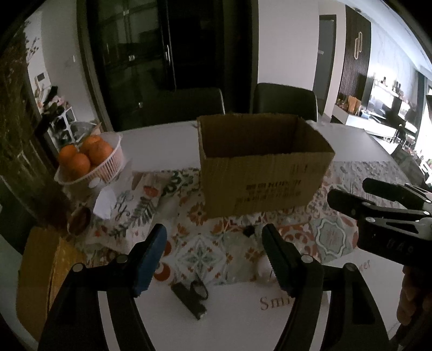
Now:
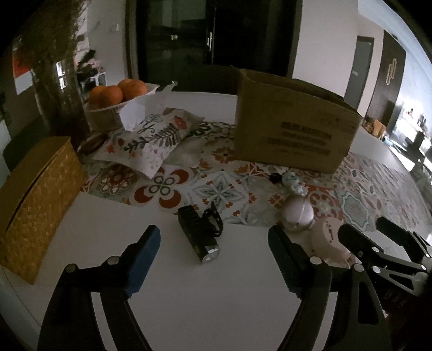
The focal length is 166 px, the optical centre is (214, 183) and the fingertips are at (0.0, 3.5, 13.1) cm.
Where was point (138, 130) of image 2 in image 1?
[115, 215]
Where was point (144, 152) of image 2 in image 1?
[127, 240]
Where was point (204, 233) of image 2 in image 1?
[195, 298]
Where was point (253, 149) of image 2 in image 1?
[223, 209]
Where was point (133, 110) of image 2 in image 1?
[105, 198]
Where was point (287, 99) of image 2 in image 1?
[248, 167]
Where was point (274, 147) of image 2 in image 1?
[244, 203]
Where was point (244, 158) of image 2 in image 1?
[217, 216]
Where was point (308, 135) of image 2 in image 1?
[275, 187]
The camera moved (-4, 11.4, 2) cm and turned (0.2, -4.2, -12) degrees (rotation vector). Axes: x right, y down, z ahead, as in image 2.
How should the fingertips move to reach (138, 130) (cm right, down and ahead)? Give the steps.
Match in image 1: (115, 215)
Lens distortion: too large to triangulate
Depth by eye ≈ 25.2 cm
Right of the camera ≈ -12.9 cm
Down from the camera ≈ -9.1 cm
Offset = (right, down, depth) - fingertips = (-12.9, -9.1, 25.2) - (0.0, 3.5, 13.1) = (-12.9, -12.6, 12.1) cm
Between the fingers? no
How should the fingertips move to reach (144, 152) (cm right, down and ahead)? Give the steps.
Match in image 1: (127, 240)
Lens distortion: too large to triangulate
Depth by eye ≈ 23.6 cm
Right of the camera ≈ -10.8 cm
Down from the camera ≈ -4.8 cm
Offset = (right, down, depth) - fingertips = (-10.8, -4.8, 23.6) - (0.0, 3.5, 13.1) = (-10.8, -8.3, 10.5) cm
Between the fingers? no
